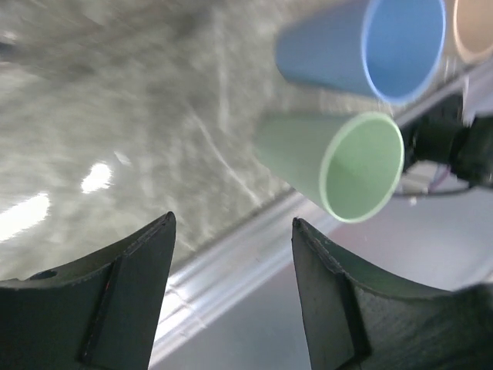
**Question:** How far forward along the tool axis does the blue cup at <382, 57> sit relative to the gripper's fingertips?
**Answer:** About 0.180 m, forward only.

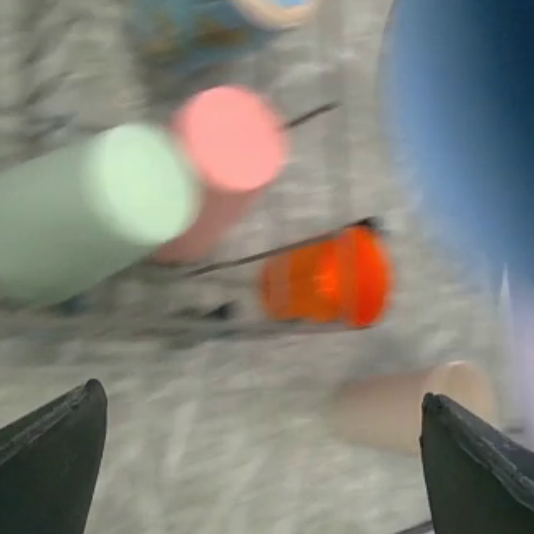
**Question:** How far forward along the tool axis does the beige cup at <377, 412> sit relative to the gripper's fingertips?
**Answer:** About 0.224 m, forward only.

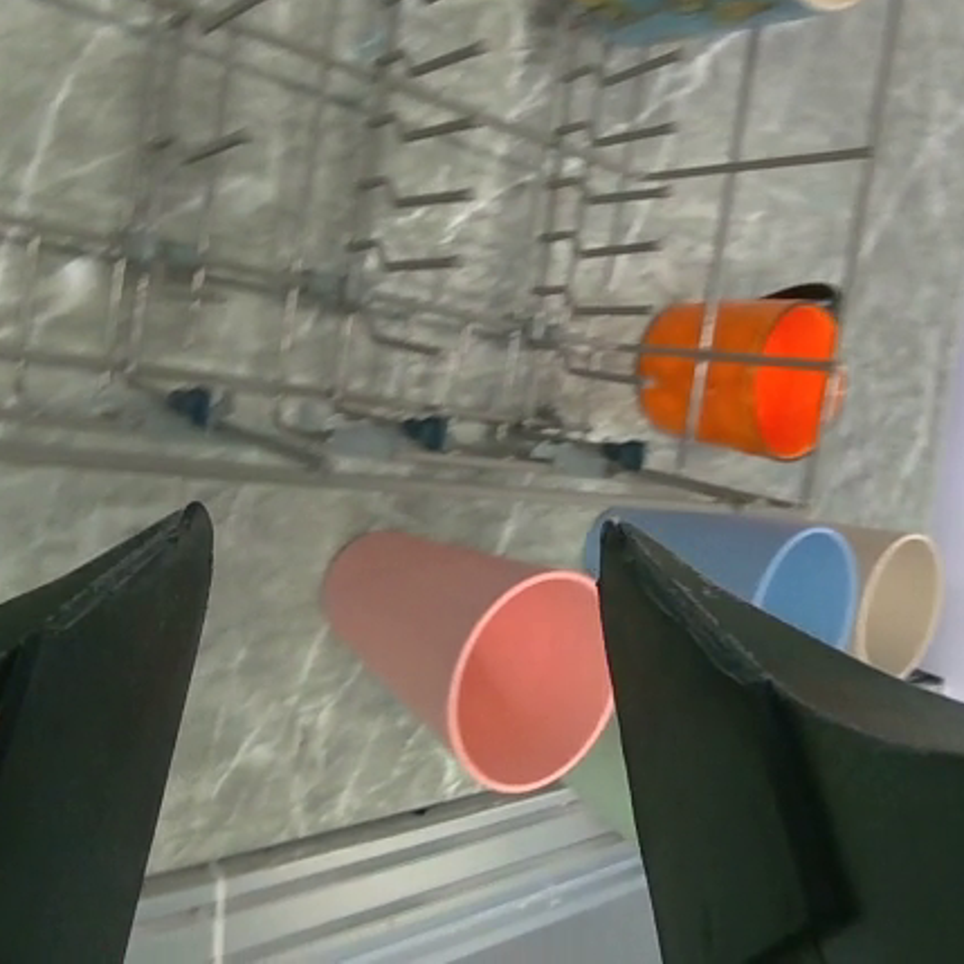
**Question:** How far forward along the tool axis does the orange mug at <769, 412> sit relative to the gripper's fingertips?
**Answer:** About 0.250 m, forward only.

